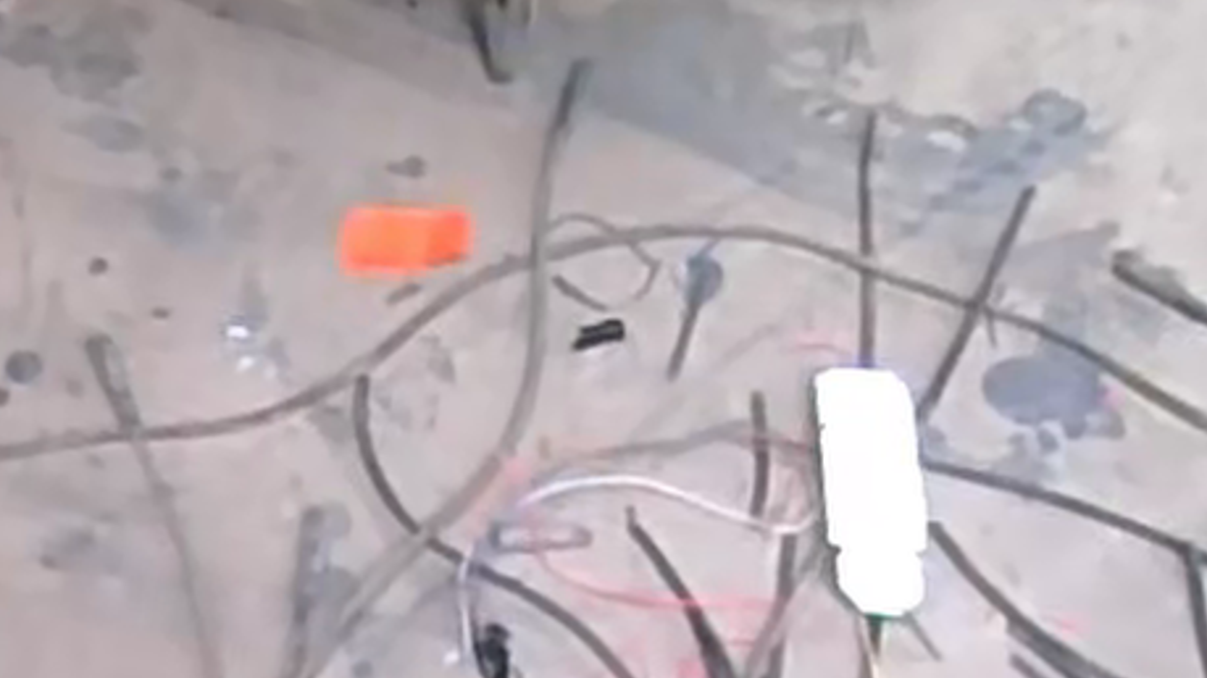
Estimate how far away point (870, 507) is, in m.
0.751
